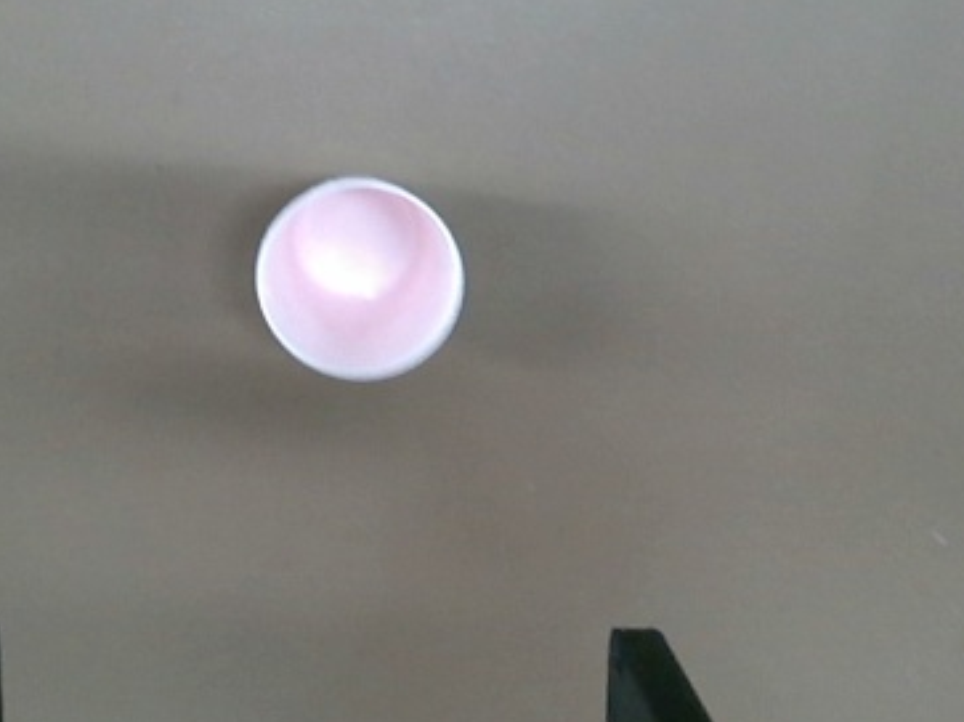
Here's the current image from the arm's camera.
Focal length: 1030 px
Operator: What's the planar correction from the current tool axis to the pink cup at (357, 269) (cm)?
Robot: right 0.2, up 3.3
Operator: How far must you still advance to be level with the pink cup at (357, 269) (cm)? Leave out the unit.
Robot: 28.9
